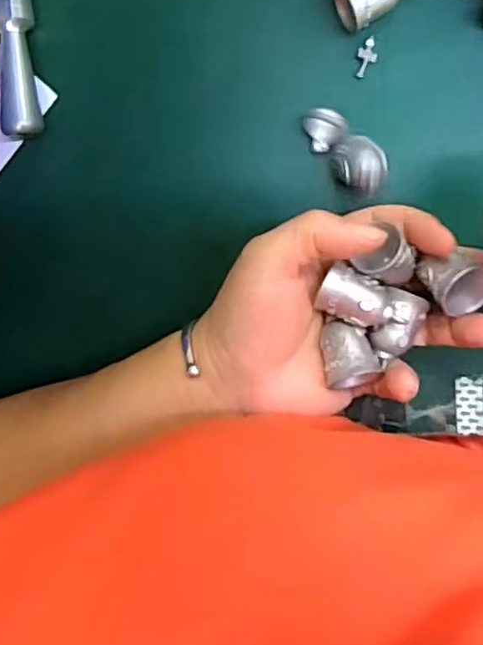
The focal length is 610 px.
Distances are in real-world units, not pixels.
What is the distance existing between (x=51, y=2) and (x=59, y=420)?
21.9 cm

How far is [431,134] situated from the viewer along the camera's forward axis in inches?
12.15

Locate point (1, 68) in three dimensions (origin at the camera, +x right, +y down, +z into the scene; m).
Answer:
(-0.130, -0.137, 0.299)

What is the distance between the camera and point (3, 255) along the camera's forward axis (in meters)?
0.333

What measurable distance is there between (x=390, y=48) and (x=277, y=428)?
0.631 feet

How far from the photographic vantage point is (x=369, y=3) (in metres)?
0.273

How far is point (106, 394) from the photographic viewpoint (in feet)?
0.966

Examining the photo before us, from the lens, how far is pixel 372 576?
211 millimetres

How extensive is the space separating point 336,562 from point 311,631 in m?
0.024

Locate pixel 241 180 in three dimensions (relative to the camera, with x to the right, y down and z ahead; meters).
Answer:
(-0.001, -0.079, 0.325)

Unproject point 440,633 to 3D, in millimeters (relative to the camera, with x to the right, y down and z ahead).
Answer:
(55, 84, 203)

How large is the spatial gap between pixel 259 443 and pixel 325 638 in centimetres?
6.9

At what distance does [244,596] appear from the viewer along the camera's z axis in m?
0.197

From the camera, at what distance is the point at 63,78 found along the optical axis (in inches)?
12.18

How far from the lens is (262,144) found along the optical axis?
1.043ft

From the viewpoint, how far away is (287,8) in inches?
11.65
